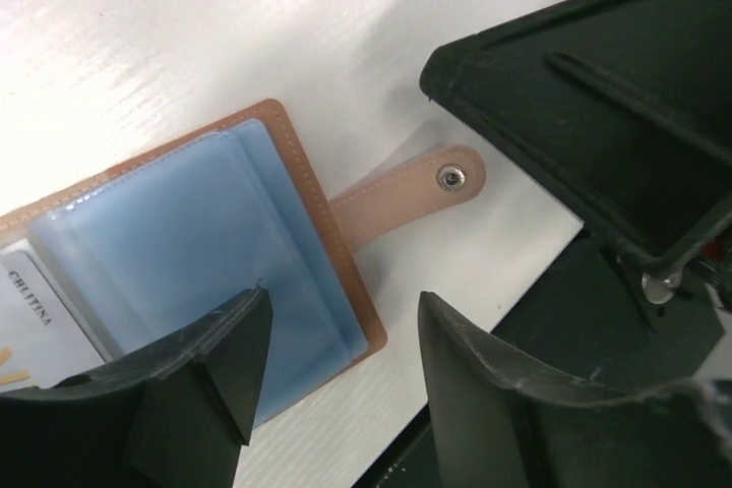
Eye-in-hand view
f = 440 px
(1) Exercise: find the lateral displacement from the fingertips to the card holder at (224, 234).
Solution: 3.8 centimetres to the left.
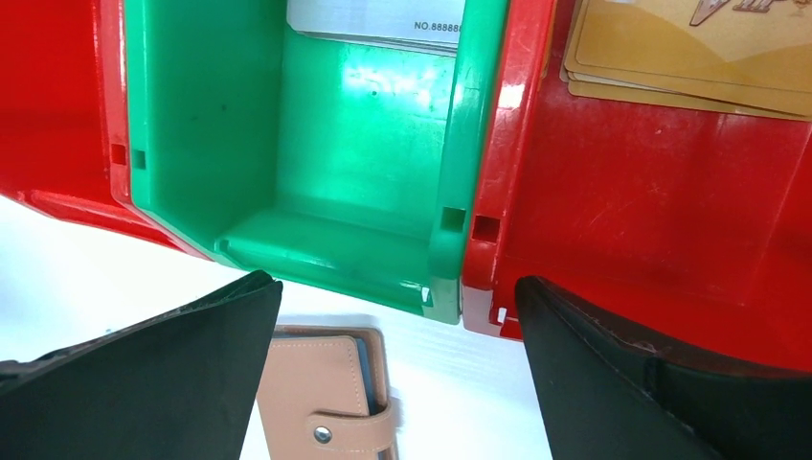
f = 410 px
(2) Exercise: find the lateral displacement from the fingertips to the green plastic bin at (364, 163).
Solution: 1.6 centimetres to the left.
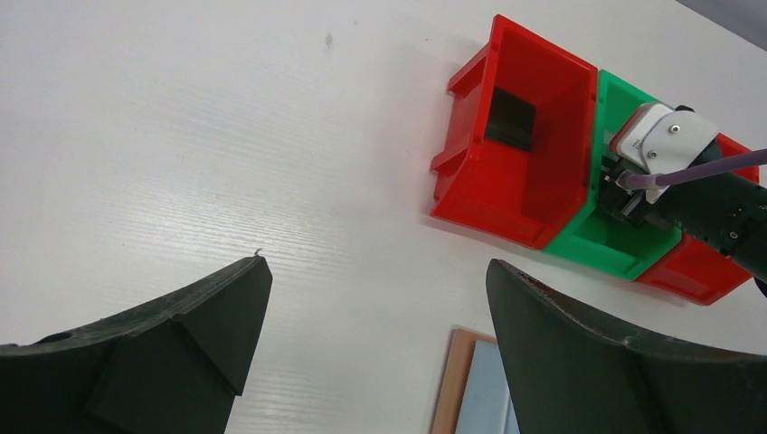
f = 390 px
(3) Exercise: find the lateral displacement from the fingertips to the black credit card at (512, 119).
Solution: 13.2 centimetres to the right.
